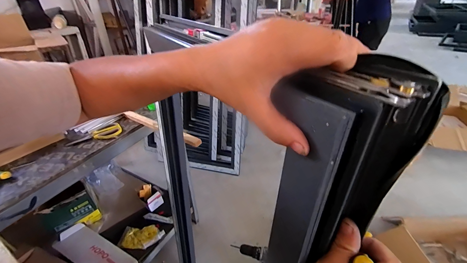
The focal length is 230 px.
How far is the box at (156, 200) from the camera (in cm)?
134.5
